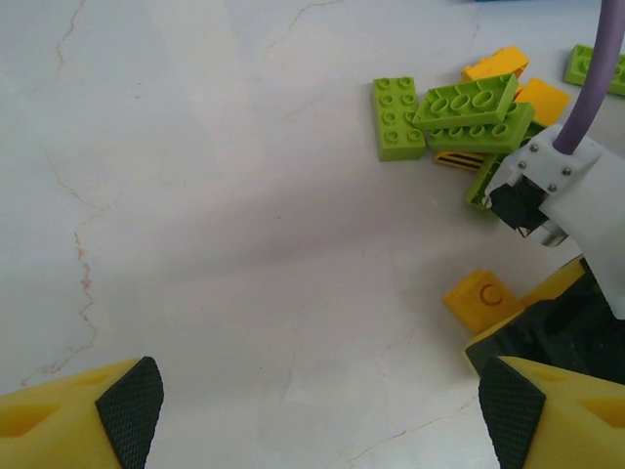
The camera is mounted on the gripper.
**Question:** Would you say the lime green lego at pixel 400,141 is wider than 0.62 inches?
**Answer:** Yep.

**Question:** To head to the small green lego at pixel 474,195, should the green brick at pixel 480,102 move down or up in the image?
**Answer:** Down.

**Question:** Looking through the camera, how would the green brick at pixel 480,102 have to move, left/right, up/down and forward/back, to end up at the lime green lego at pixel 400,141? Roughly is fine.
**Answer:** 2 inches to the left; 1 inch down; 1 inch forward.

